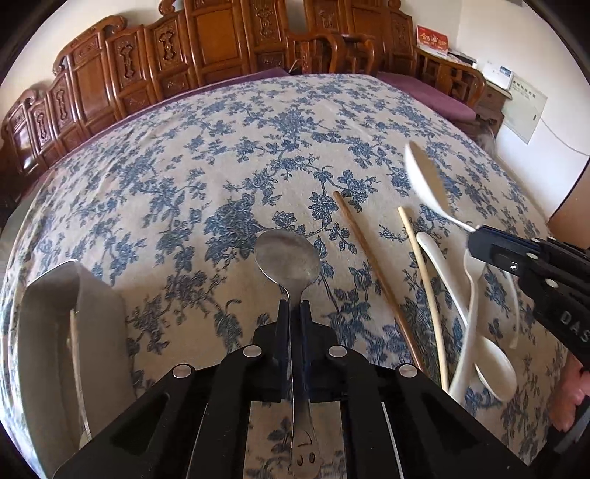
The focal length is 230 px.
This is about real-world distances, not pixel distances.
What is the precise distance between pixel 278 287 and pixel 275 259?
0.025 meters

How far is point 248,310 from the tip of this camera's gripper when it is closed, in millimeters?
33

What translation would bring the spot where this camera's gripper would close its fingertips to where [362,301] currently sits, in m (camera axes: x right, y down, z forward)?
(0.045, -0.001, 0.014)

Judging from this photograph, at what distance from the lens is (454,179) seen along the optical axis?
215mm

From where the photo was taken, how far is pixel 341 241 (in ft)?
0.558

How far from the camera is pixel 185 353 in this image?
0.413 ft

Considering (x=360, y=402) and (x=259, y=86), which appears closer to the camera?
(x=360, y=402)

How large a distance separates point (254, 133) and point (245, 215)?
0.149m

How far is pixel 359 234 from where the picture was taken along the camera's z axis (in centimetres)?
17.0

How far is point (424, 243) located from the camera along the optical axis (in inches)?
6.22

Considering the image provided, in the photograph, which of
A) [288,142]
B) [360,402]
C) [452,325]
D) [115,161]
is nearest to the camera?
[360,402]

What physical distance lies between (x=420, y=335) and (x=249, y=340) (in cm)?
11.3

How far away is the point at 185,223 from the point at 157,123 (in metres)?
0.316

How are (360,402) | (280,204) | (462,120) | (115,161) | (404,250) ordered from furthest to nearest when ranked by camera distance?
(462,120), (115,161), (280,204), (404,250), (360,402)

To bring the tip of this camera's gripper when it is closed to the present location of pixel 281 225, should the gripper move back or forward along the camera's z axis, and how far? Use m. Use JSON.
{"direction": "forward", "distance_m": 0.050}

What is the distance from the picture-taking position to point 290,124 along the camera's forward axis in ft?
0.905

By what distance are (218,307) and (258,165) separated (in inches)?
5.98

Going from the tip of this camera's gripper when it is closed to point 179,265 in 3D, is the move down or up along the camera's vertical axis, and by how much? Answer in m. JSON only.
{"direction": "up", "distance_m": 0.023}

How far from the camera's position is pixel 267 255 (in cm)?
13.7

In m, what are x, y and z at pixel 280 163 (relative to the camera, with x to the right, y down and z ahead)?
(-0.016, -0.092, 0.226)

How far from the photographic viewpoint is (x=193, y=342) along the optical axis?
0.131 meters

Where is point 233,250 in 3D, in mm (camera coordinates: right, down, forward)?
(-46, -1, 167)

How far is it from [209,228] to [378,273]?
0.454ft

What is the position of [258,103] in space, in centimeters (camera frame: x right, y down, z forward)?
(-6.3, -25.5, 32.9)

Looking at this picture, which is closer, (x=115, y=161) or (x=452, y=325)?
(x=452, y=325)

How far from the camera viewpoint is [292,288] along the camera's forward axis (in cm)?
12.6

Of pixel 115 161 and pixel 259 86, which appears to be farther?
pixel 259 86
